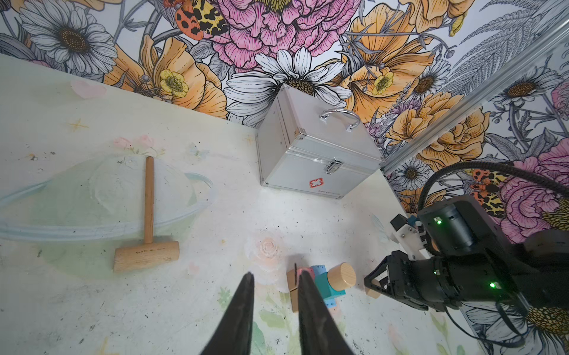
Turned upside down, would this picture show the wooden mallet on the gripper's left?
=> no
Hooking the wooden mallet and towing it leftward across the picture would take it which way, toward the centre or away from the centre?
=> away from the centre
